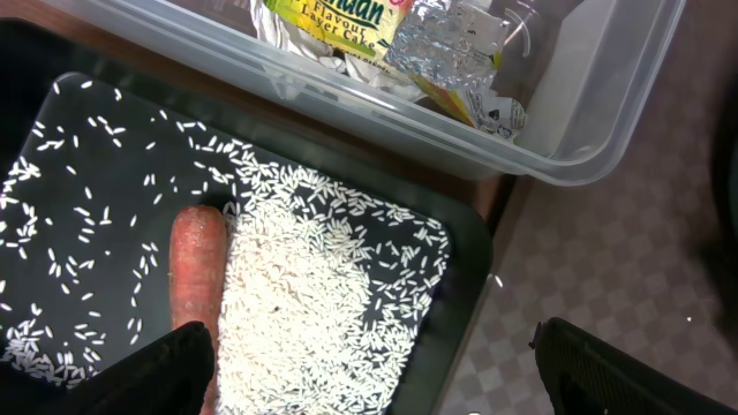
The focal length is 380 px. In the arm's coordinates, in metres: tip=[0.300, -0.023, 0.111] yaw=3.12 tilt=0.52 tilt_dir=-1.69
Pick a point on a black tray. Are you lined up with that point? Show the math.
Black tray: at (39, 55)
Going straight down, the gripper lands at: (358, 280)
Offset right in the image ≈ -0.177 m
Offset up in the image ≈ 0.123 m
Image right, in the arm's axes = (cos(yaw), sin(yaw)) = (cos(3.12), sin(3.12)) = (-1.000, 0.022)
Image up, in the arm's axes = (-sin(yaw), cos(yaw)) = (-0.022, -1.000)
Move = offset right × image right + offset up × image up = -0.177 × (-1.000, 0.022) + 0.123 × (-0.022, -1.000) = (0.174, -0.127) m
Target = tip + move = (0.300, -0.023) + (0.174, -0.127) = (0.474, -0.150) m
Length of the move = √(0.174² + (-0.127)²) = 0.215 m
Lined up (within 0.02 m)? 0.215 ≥ 0.02, so no
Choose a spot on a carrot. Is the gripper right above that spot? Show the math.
Carrot: at (198, 248)
Going straight down, the gripper lands at: (358, 280)
Offset right in the image ≈ -0.079 m
Offset up in the image ≈ 0.019 m
Image right, in the arm's axes = (cos(yaw), sin(yaw)) = (cos(3.12), sin(3.12)) = (-1.000, 0.022)
Image up, in the arm's axes = (-sin(yaw), cos(yaw)) = (-0.022, -1.000)
Move = offset right × image right + offset up × image up = -0.079 × (-1.000, 0.022) + 0.019 × (-0.022, -1.000) = (0.079, -0.021) m
Target = tip + move = (0.300, -0.023) + (0.079, -0.021) = (0.379, -0.044) m
Length of the move = √(0.079² + (-0.021)²) = 0.082 m
Lined up (within 0.02 m)? 0.082 ≥ 0.02, so no
